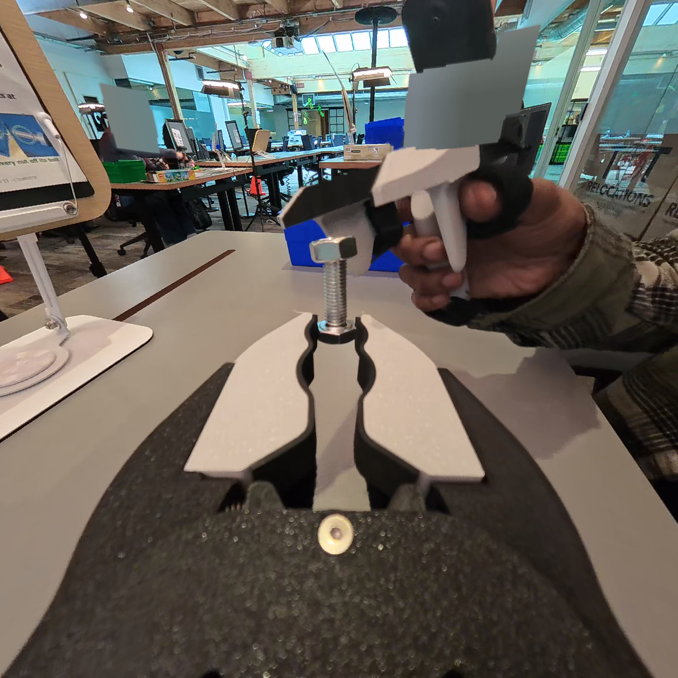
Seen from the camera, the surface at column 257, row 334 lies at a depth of 37.7 cm.
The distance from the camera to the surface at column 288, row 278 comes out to 52.7 cm.
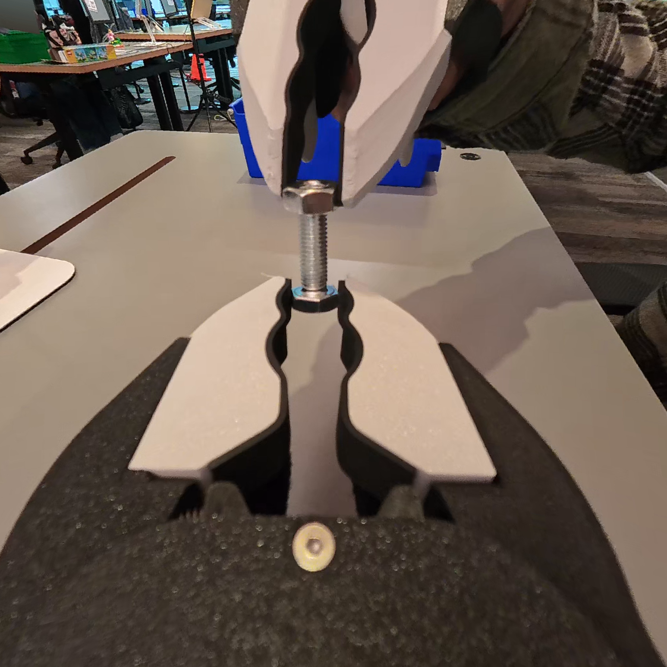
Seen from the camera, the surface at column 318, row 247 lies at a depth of 11.4 cm.
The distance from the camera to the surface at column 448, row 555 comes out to 5.2 cm.
